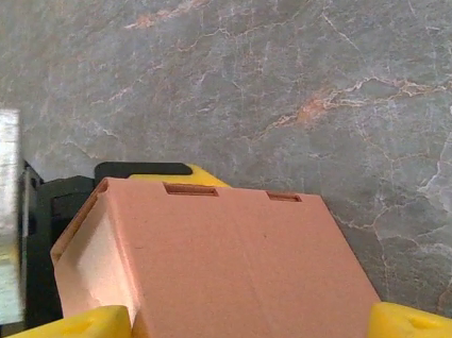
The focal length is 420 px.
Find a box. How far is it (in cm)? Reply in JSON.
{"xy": [245, 287], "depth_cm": 11.4}
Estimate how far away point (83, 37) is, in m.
0.356
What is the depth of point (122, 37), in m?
0.311
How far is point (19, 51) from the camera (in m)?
0.462
